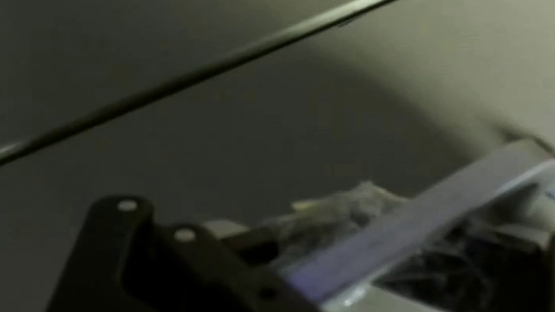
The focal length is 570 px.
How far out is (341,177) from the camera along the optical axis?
18.1cm

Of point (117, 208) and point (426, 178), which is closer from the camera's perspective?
point (117, 208)

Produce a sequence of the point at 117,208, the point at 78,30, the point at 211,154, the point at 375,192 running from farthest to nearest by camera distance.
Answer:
the point at 78,30 → the point at 211,154 → the point at 375,192 → the point at 117,208

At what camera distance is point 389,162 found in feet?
0.607

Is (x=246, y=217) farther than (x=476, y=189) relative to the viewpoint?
Yes

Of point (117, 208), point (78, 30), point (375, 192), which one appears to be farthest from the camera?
point (78, 30)

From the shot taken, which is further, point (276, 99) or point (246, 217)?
point (276, 99)

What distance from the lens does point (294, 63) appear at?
21.3cm

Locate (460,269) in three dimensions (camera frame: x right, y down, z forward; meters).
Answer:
(0.044, 0.027, 0.141)

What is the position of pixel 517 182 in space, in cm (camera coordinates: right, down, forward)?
(5.8, 0.6, 14.4)

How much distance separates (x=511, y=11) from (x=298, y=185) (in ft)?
0.406

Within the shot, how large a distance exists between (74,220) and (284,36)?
0.106 meters

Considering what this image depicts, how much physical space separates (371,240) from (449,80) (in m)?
0.099

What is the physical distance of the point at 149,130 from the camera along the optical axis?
0.190 meters

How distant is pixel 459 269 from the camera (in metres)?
0.142

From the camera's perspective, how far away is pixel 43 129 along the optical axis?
186mm

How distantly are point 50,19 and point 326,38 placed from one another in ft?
0.360

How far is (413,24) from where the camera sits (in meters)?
0.229

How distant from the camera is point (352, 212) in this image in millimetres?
148

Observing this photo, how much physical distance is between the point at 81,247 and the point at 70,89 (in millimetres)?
105

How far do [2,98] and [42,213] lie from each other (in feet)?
0.173

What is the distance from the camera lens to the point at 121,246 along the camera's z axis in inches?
4.31

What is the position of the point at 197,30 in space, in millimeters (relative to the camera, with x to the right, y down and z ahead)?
(-32, -49, 220)
